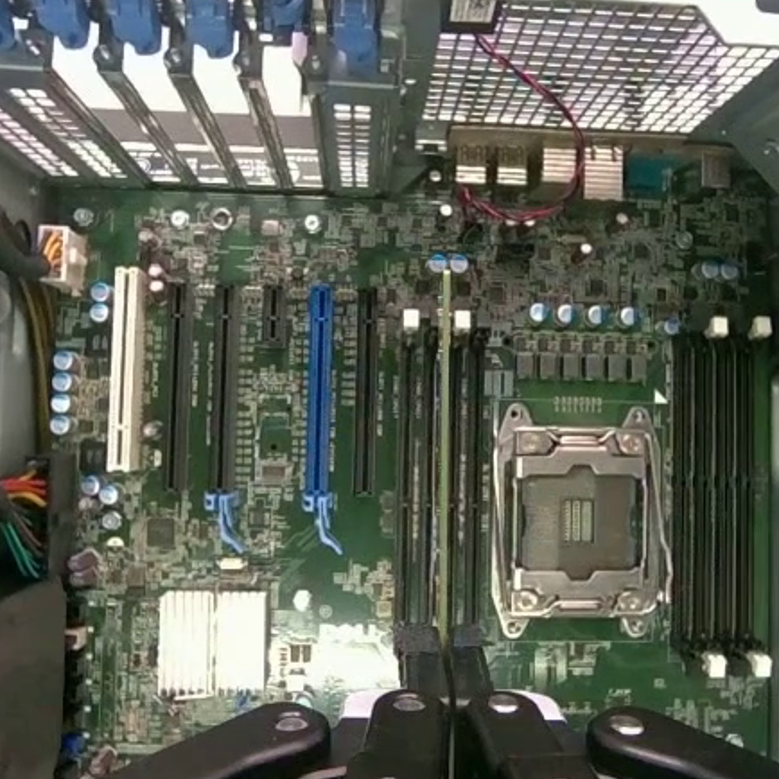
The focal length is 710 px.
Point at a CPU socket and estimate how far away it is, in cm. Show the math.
Pixel: (580, 546)
Edge pixels: (581, 428), (581, 616)
Span in the image = 616 - 428 = 188 px
True span ~ 8.3 cm
Depth = focal length * true span / span in the image = 710 * 8.3 / 188 = 31.3 cm
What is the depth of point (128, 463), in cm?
29.4
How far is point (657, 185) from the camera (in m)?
0.326
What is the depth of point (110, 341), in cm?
30.6
